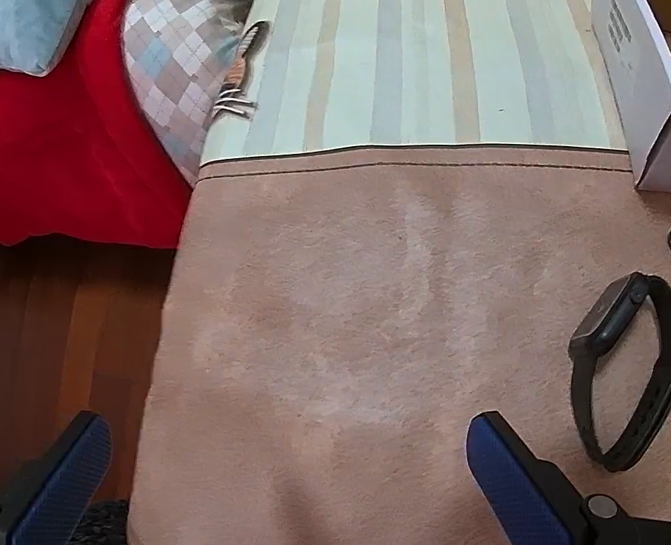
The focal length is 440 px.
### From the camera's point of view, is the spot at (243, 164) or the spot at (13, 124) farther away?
the spot at (13, 124)

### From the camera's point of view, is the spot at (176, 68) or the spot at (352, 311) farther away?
the spot at (176, 68)

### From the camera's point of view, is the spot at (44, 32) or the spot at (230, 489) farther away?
the spot at (44, 32)

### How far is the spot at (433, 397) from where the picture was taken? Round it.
18 centimeters

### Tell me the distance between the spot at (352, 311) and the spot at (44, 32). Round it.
34 centimeters

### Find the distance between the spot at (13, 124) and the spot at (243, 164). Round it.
34 centimeters

